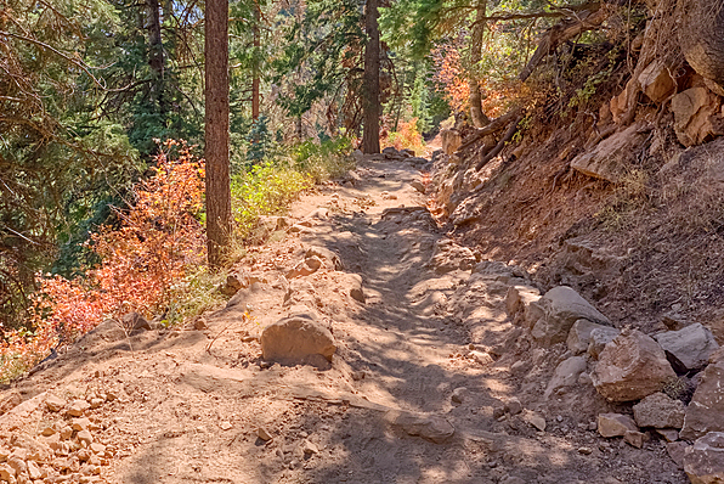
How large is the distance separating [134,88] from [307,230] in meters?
6.58

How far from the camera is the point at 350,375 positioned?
15.1 ft

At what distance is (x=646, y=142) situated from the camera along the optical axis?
650 centimetres

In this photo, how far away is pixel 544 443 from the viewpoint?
3.69 meters

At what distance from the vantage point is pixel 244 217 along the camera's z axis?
9.42 meters

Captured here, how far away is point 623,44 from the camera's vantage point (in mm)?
7510

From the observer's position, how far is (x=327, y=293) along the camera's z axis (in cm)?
597

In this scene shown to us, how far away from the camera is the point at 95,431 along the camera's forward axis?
11.8ft

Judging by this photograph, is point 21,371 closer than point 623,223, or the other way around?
point 21,371

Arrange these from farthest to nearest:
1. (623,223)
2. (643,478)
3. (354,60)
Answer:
(354,60)
(623,223)
(643,478)

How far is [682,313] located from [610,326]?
530 millimetres

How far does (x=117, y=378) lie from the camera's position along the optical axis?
4.16m

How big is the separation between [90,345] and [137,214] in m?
3.28

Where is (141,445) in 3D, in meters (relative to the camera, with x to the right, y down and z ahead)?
(-1.47, 1.34, 3.51)

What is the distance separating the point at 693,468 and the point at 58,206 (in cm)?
957

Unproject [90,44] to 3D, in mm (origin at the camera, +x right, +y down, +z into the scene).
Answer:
(-4999, -3627, 8924)

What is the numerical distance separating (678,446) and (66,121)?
1091 centimetres

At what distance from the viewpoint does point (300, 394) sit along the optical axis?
4.03m

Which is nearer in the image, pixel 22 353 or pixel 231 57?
pixel 22 353

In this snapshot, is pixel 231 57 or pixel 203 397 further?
pixel 231 57

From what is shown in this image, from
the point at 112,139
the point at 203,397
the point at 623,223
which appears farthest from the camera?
the point at 112,139

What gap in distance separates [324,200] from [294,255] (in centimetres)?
461

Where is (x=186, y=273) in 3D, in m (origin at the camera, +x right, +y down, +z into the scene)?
(-2.28, 0.39, 6.68)
